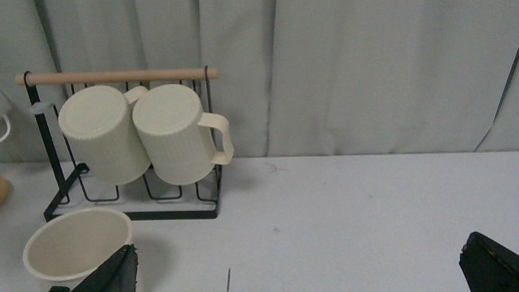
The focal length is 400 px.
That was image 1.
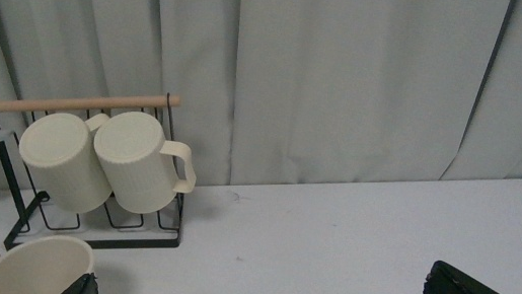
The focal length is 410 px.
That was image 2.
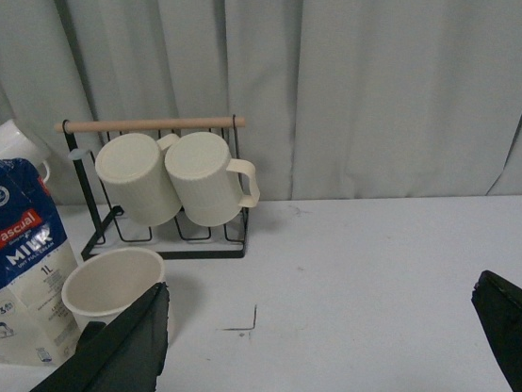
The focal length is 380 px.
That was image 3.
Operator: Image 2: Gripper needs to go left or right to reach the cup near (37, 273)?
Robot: left
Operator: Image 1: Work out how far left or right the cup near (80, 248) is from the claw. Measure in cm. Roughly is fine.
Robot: left by 19 cm
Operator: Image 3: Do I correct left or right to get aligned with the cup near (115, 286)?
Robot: left
